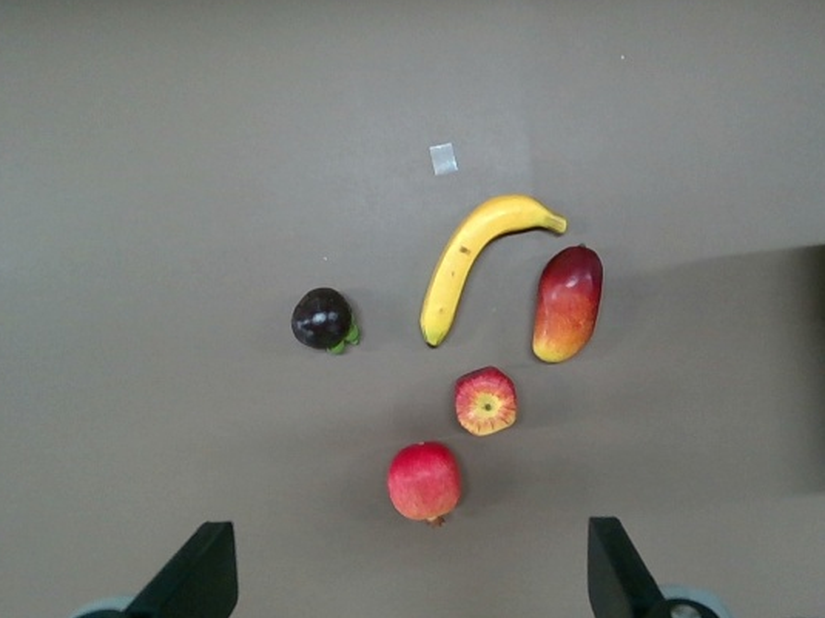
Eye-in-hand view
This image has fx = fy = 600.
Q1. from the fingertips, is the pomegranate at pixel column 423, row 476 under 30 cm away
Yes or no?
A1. No.

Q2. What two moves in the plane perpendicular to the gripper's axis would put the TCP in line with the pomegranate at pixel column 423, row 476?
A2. 2.1 cm left, 14.5 cm down.

